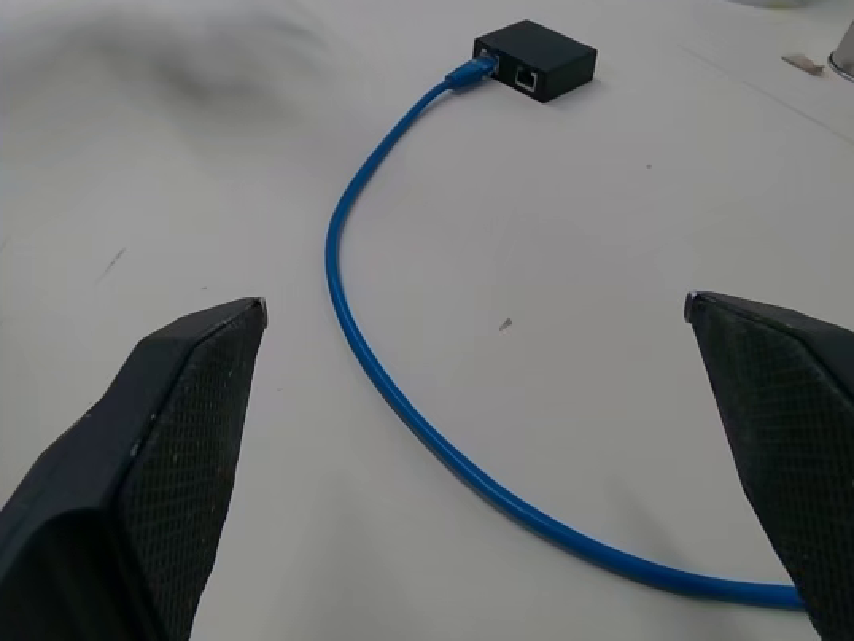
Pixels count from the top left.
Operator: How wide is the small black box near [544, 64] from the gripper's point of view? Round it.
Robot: 6 cm
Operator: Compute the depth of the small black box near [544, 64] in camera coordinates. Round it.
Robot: 32 cm
